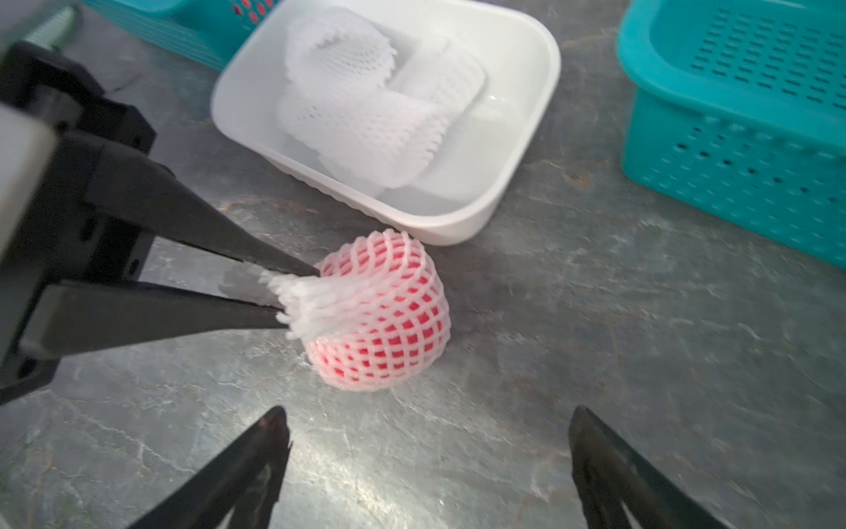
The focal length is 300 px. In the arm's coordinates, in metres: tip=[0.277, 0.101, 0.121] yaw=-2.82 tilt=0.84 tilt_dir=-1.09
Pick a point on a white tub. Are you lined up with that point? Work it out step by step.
White tub: pixel (526, 136)
Going straight down, the gripper lands at: (454, 401)
Offset right in the picture ≈ 0.052 m
Offset up in the picture ≈ 0.139 m
Picture right, in the arm's axes = (cos(yaw), sin(yaw)) = (cos(-2.82), sin(-2.82)) = (-0.949, -0.316)
Picture up, in the arm's axes = (-sin(yaw), cos(yaw)) = (0.316, -0.949)
Move = offset right · picture right + offset up · picture up = 0.052 · (-0.949, -0.316) + 0.139 · (0.316, -0.949) = (-0.005, -0.148) m
Goal = tip + move = (0.277, 0.101) + (-0.005, -0.148) = (0.272, -0.047) m
Distance to move = √((-0.005)² + (-0.148)²) = 0.148 m
Lined up (within 0.02 m)? 0.148 ≥ 0.02, so no
